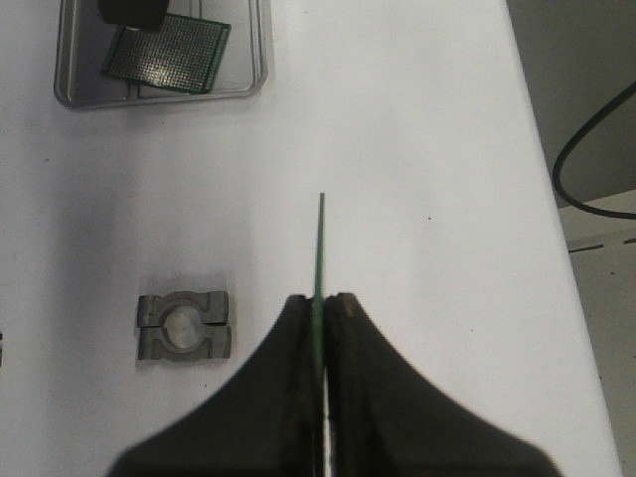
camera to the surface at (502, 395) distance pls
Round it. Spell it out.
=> twenty-eight centimetres
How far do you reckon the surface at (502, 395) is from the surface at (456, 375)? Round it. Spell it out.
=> three centimetres
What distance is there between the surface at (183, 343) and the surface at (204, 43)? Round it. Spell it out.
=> twenty-one centimetres
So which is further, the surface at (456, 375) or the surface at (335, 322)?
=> the surface at (456, 375)
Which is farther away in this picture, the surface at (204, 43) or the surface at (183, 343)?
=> the surface at (204, 43)
